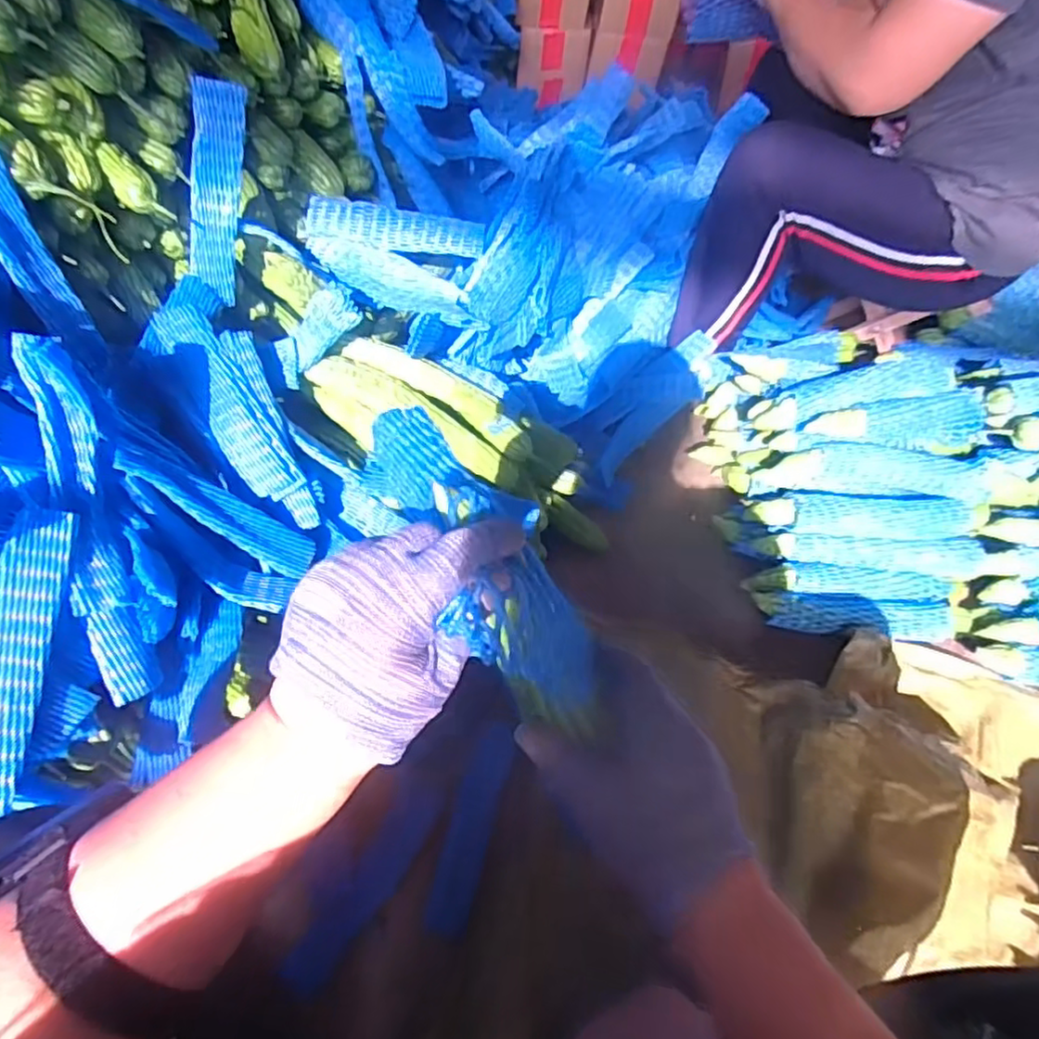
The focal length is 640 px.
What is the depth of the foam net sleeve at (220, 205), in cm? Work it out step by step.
Opposite edges: (220, 80), (217, 295)
True size: about 25.9 cm
Apparent size = sqrt((220 - 217)^2 + (295 - 80)^2) = 215 px
Depth = focal length * true size / apparent size = 640 * 25.9 / 215 = 77.1 cm
